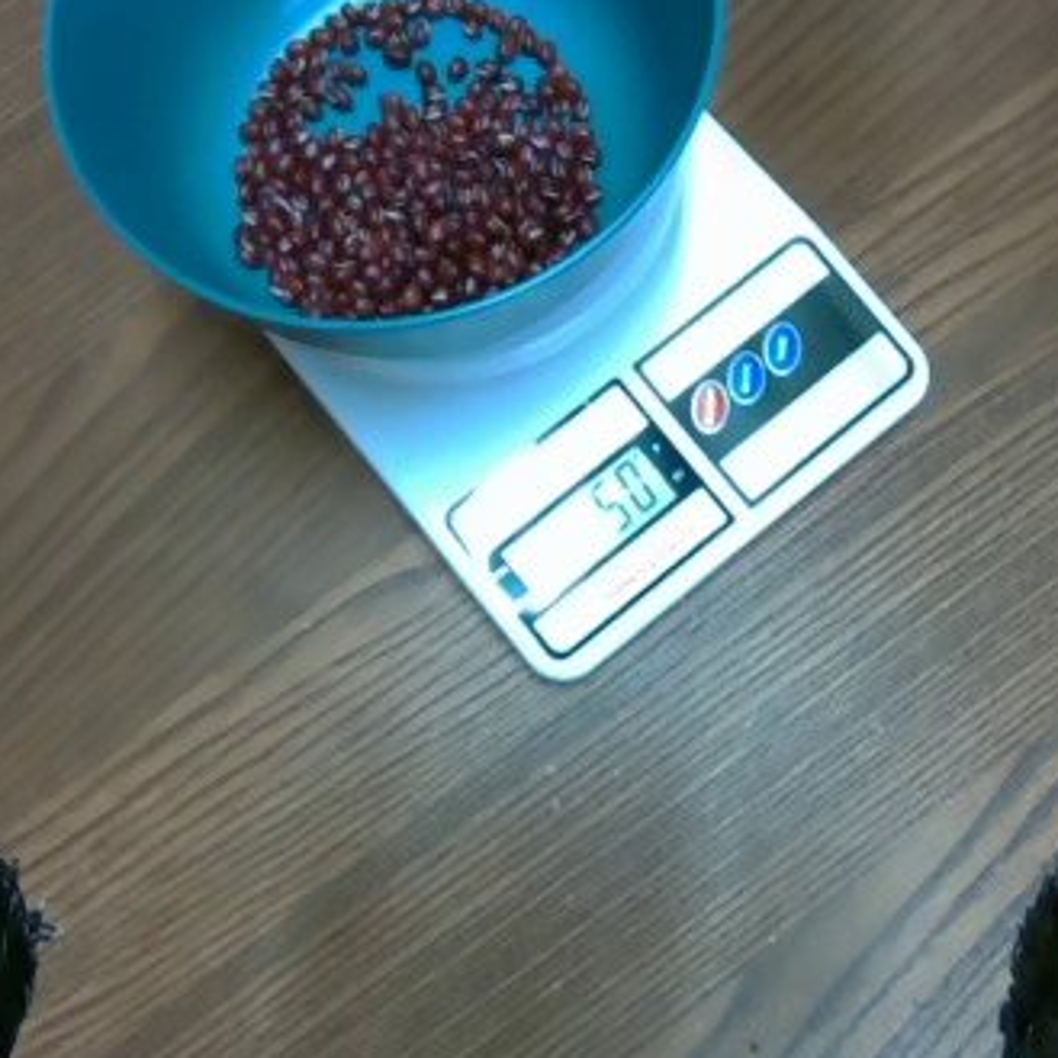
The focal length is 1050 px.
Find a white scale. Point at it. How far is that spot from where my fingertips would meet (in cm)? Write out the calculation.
Where the fingertips would meet: at (531, 919), depth ~ 9.5 cm
White scale: at (590, 461), depth ~ 31.0 cm
Forward = object depth - fingertip depth = 31.0 - 9.5 = 21.5 cm
Right of the fingertips ~ 1.5 cm
Down from the fingertips ~ -6.0 cm
Total distance = sqrt(forward**2 + right**2 + down**2) = sqrt(21.5**2 + 1.5**2 + (-6.0)**2) = 22.4 cm
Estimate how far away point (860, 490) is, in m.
0.323
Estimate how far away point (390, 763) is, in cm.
31.5
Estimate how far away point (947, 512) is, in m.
0.321
